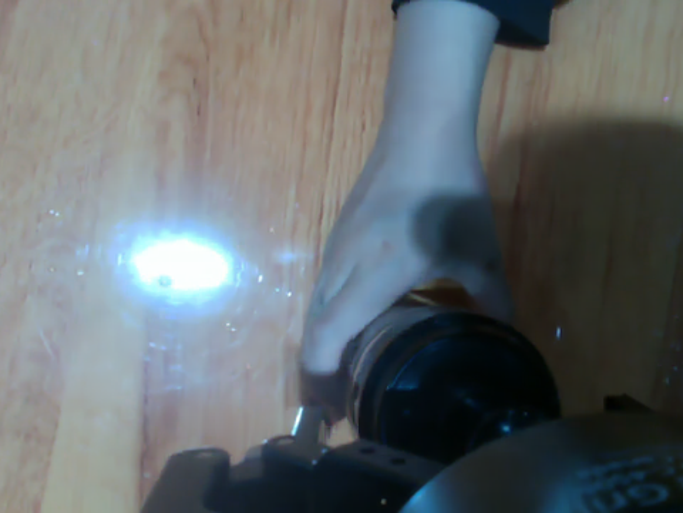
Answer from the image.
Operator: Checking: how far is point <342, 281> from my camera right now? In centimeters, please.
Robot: Approximately 26.3 centimeters
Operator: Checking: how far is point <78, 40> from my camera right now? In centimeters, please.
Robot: Approximately 29.4 centimeters
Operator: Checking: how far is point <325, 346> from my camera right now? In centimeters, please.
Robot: Approximately 26.2 centimeters
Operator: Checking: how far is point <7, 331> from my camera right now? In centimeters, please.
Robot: Approximately 29.2 centimeters
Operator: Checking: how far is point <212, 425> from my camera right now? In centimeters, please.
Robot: Approximately 29.9 centimeters
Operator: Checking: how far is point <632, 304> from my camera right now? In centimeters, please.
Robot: Approximately 31.4 centimeters
